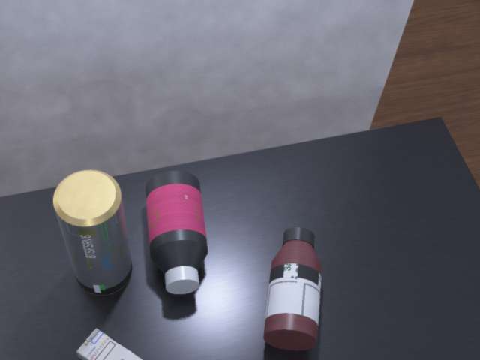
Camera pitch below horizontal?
56°
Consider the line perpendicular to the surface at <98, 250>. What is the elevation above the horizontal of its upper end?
0°
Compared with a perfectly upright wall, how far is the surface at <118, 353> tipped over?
90°
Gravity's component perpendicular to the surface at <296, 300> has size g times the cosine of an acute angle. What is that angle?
1°
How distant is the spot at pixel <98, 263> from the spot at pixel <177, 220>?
8 cm
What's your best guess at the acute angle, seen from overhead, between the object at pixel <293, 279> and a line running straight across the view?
83°
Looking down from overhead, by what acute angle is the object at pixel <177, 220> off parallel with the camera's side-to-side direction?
82°
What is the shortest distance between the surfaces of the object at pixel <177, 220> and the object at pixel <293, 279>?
6 cm
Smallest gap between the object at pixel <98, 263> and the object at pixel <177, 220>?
2 cm
